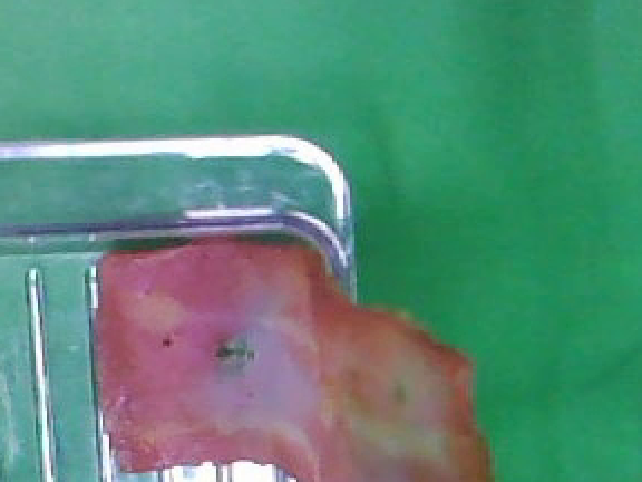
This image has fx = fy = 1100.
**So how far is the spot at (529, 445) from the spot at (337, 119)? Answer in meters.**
0.073

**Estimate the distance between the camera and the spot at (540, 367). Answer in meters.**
0.208

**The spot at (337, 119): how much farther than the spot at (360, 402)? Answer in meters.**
0.079

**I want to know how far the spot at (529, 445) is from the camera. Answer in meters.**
0.209

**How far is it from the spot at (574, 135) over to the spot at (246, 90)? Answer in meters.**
0.062

